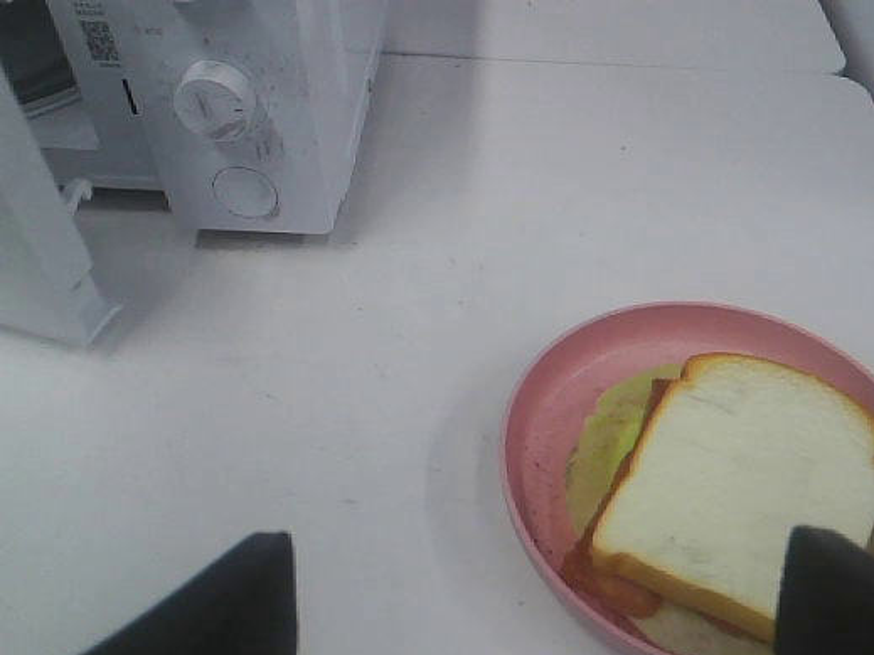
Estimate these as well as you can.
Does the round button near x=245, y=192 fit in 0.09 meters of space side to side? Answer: yep
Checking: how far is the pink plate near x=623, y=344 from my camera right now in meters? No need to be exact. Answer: 0.46
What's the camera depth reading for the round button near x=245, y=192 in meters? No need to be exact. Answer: 0.49
